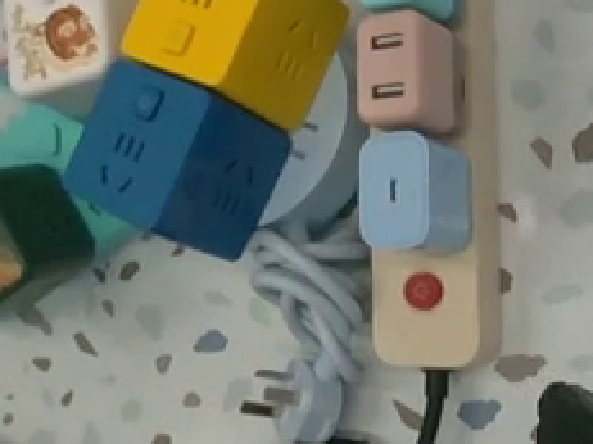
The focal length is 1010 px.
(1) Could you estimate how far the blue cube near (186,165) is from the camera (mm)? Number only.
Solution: 385
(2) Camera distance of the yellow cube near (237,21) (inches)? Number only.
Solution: 15.1
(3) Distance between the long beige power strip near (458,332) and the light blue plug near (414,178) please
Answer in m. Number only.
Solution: 0.073
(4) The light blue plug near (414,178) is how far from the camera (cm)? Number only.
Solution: 36.4
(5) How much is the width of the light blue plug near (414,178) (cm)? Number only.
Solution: 4.1
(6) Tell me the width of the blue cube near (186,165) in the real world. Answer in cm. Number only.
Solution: 7.9
